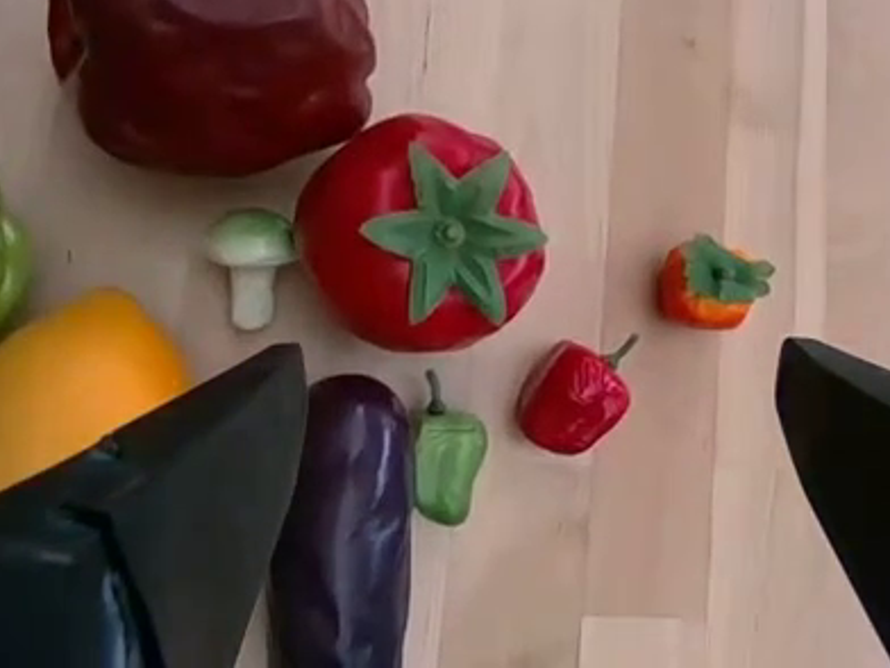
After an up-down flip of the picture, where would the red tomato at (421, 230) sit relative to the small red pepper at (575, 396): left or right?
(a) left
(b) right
a
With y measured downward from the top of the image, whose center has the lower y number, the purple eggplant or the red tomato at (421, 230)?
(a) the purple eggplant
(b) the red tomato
b
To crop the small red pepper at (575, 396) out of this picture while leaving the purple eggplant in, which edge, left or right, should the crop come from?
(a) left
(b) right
b
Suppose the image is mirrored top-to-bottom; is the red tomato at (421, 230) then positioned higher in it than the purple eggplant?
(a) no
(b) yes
a
